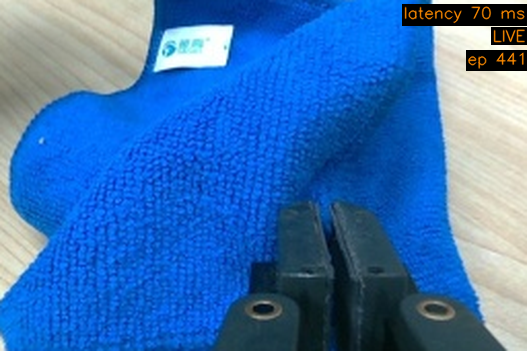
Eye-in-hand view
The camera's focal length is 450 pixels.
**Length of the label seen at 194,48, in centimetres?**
3.3 centimeters

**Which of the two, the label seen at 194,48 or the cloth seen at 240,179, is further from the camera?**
the label

